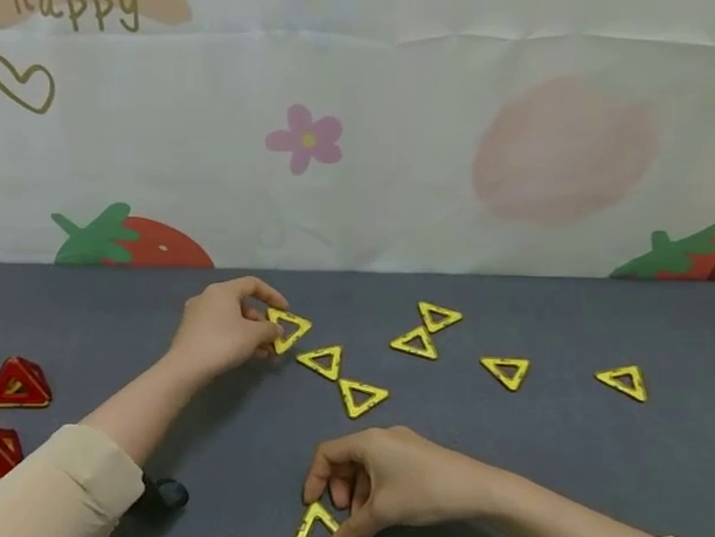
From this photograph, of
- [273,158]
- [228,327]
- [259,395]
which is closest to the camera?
[228,327]

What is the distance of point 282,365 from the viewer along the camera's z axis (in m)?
0.541

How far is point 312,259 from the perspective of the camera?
648 mm

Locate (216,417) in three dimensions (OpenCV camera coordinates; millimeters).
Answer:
(-116, 136, 478)

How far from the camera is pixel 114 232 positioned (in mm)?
591

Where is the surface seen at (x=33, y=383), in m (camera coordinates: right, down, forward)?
(-0.267, 0.104, 0.463)

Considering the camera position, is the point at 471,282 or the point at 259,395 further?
the point at 471,282

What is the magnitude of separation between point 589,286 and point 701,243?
11.6 centimetres

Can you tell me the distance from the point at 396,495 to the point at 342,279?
32.0cm

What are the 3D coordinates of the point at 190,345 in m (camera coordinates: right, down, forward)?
(-0.115, 0.059, 0.402)

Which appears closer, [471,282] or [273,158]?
[273,158]

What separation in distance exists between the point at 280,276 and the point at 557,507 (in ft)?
1.272

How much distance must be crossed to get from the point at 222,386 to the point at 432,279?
0.274 meters

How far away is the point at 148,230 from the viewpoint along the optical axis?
1.957 feet

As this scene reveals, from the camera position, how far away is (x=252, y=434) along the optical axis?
470mm

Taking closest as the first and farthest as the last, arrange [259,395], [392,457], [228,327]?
1. [392,457]
2. [228,327]
3. [259,395]

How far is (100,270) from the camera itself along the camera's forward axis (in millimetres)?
633

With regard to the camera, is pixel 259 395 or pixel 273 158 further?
pixel 273 158

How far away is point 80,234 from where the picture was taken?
1.945 feet

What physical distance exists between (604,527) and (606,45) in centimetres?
40.3

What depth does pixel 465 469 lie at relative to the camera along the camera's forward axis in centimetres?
36.8

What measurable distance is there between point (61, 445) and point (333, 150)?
36.9 cm

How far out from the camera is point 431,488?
14.32 inches
